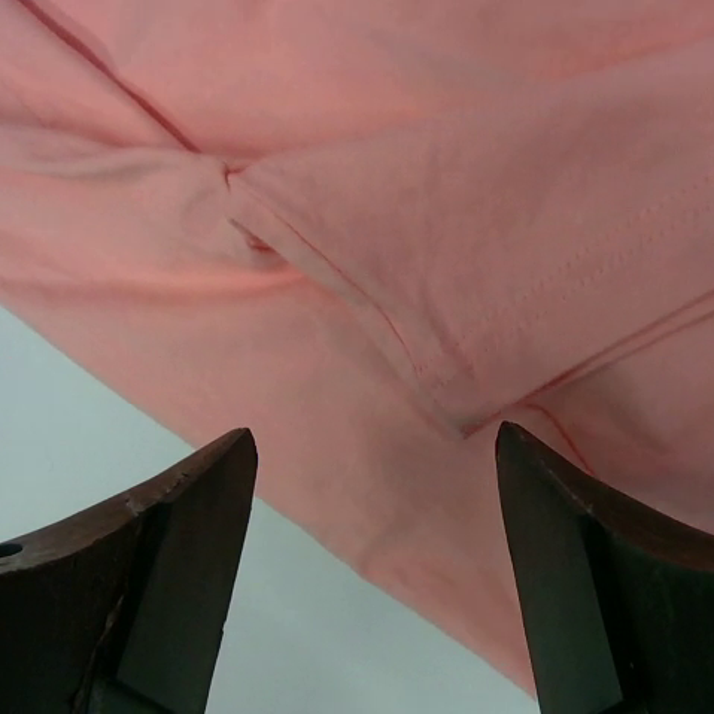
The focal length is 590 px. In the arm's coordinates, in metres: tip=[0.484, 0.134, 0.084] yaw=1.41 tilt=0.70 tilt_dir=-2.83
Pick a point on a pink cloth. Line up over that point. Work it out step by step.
Pink cloth: pixel (361, 230)
Spot straight below the gripper: (429, 388)
Gap right in the image ≈ -0.019 m
Gap up in the image ≈ 0.050 m
Image right, in the arm's axes = (cos(yaw), sin(yaw)) = (cos(1.41), sin(1.41)) = (0.160, 0.987)
Image up, in the arm's axes = (-sin(yaw), cos(yaw)) = (-0.987, 0.160)
Move = gap right · image right + gap up · image up = -0.019 · (0.160, 0.987) + 0.050 · (-0.987, 0.160) = (-0.052, -0.011) m
Goal = tip + move = (0.484, 0.134) + (-0.052, -0.011) = (0.432, 0.123) m
Length of the move = √((-0.052)² + (-0.011)²) = 0.053 m
Lined up before moving (within 0.02 m)? 0.053 ≥ 0.02, so no
